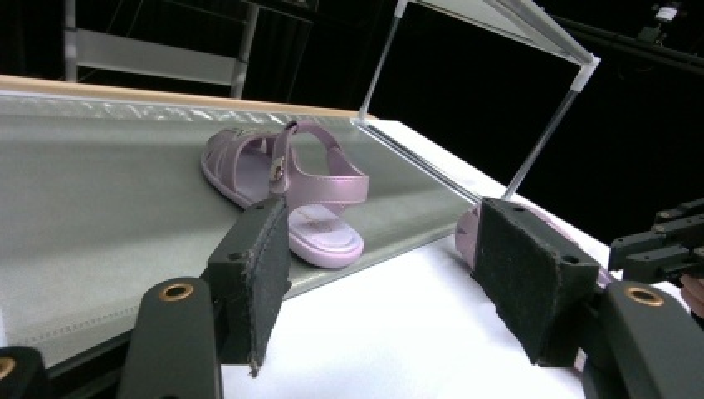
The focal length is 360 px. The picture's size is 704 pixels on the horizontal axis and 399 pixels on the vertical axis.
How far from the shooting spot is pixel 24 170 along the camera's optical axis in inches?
8.97

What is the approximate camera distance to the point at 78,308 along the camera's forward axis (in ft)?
0.542

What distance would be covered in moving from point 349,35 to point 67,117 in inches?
60.94

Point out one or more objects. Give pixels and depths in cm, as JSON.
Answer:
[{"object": "shelved sandal", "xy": [283, 187], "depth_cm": 22.8}]

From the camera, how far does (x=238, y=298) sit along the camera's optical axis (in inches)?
2.79

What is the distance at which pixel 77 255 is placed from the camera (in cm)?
18.8

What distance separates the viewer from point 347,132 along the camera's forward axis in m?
0.510

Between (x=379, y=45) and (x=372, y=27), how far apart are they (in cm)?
8.3

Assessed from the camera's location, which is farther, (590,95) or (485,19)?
(590,95)

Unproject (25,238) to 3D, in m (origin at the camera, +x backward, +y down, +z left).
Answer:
(-0.187, 0.020, 0.170)

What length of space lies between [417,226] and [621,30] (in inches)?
48.55

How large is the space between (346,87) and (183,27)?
34.28 inches

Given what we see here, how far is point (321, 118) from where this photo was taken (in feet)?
1.696

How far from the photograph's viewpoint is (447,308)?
0.858 ft

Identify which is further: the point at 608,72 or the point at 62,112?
the point at 608,72

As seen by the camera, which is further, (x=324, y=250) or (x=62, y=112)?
(x=62, y=112)

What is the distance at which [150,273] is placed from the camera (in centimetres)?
19.5

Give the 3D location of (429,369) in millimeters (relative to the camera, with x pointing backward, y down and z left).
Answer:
(-209, 99, -45)
